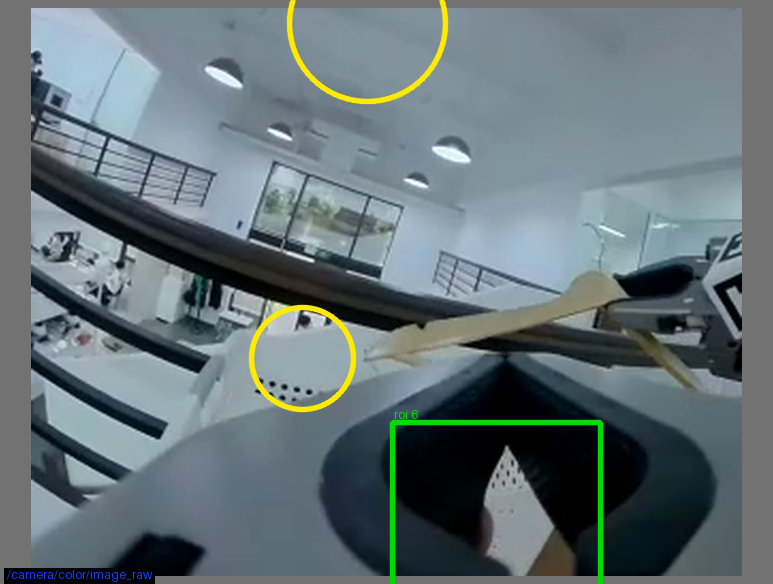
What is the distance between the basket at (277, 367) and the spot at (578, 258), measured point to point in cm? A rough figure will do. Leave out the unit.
349
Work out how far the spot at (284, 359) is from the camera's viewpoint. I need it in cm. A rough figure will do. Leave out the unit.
45
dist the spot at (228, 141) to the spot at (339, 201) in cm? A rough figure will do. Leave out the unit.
281
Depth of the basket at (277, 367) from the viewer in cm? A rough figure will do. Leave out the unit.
45
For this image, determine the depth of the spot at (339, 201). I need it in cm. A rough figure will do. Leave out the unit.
687
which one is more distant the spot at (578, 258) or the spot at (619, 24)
spot at (578, 258)
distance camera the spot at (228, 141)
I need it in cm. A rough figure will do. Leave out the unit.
665
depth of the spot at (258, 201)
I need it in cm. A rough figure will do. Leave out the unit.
700
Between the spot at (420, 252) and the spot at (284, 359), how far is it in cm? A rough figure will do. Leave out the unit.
664
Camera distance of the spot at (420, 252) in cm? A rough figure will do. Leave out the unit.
698
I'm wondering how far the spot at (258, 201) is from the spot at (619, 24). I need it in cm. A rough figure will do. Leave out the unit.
717
